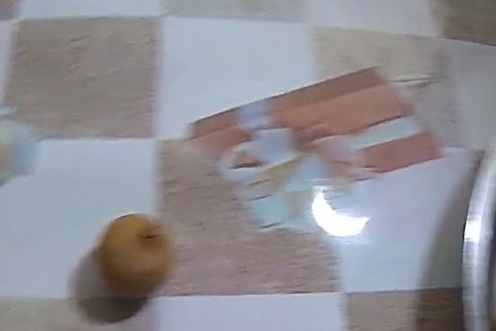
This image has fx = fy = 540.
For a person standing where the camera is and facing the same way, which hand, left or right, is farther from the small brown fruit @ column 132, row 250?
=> right
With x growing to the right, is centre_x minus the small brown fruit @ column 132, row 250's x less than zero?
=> no
